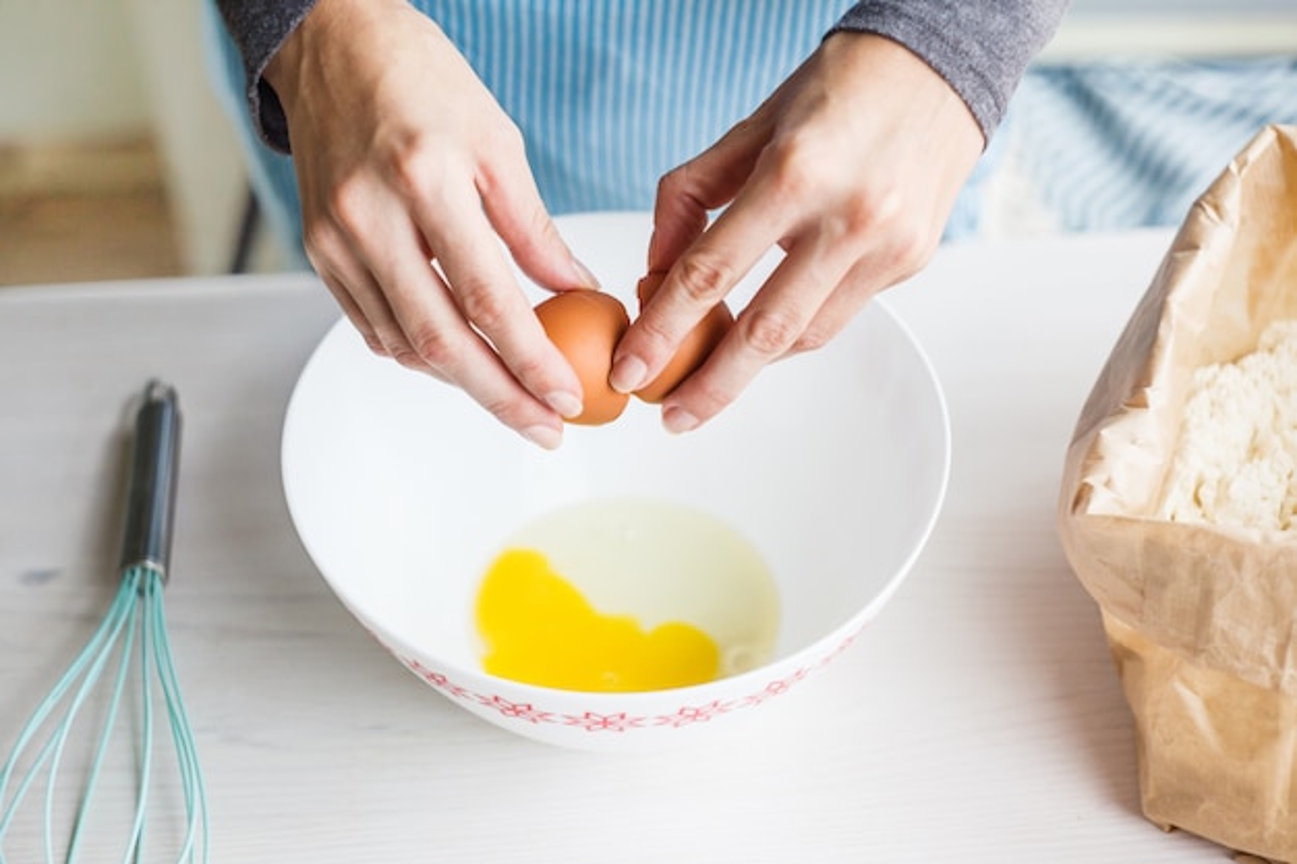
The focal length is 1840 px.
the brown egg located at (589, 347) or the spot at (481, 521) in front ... The brown egg located at (589, 347)
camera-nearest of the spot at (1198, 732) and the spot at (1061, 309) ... The spot at (1198, 732)
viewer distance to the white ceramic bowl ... 0.682 m
